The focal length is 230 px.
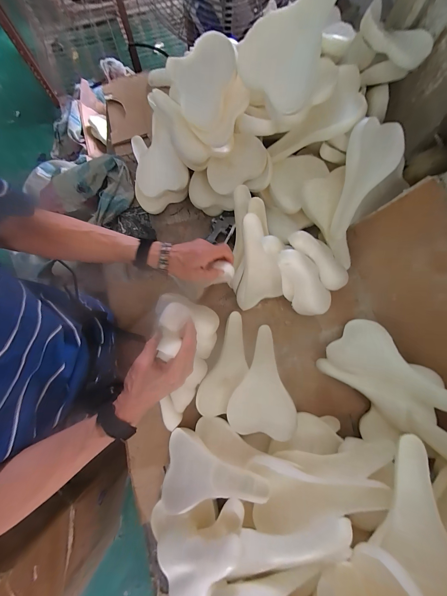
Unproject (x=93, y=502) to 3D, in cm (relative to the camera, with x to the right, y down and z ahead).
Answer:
(-47.6, 74.7, 84.9)

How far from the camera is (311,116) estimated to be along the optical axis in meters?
0.520

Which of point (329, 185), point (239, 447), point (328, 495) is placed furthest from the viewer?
point (329, 185)

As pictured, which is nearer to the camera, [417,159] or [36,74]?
[417,159]

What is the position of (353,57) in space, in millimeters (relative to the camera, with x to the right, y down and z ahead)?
(297, -550, 530)

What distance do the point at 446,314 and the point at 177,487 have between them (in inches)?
28.12

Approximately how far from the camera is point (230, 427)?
541mm

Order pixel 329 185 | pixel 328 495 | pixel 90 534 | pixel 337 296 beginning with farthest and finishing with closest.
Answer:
pixel 90 534 > pixel 337 296 > pixel 329 185 > pixel 328 495

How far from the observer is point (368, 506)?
418 millimetres

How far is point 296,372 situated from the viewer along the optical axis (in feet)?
2.064

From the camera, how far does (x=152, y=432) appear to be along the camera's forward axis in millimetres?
598

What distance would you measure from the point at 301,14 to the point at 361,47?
0.174m

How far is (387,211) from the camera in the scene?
57.1 cm

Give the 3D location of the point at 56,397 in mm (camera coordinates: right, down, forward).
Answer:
(-267, 159, 371)

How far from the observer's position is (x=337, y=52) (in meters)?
0.521

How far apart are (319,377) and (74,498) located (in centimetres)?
84.8

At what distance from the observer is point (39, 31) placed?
1489mm

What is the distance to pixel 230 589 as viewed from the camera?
0.397 metres

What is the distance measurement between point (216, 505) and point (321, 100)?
2.995 ft

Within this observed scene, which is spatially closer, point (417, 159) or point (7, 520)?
point (7, 520)

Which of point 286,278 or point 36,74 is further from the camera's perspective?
point 36,74

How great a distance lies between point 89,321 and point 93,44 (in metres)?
2.376

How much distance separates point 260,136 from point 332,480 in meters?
0.771
